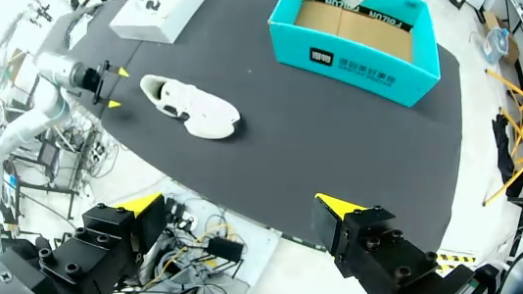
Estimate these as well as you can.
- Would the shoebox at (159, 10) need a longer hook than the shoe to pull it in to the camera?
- Yes
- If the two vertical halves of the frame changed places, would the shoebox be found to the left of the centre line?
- No
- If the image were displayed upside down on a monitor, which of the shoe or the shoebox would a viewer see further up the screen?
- The shoe
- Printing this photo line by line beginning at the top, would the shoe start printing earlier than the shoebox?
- No
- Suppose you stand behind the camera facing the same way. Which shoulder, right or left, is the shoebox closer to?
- Left
